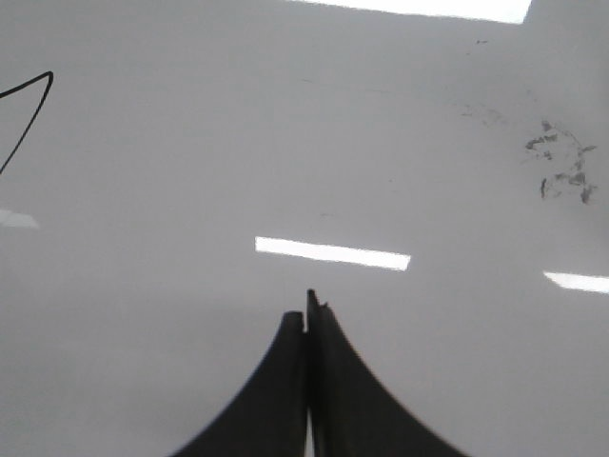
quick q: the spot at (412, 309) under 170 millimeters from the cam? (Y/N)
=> N.
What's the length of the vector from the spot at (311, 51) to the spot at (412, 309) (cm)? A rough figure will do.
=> 20
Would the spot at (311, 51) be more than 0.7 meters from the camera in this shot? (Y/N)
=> N.
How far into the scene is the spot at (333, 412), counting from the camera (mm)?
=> 72
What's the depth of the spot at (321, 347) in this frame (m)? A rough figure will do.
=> 0.09
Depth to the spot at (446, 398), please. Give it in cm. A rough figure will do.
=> 30
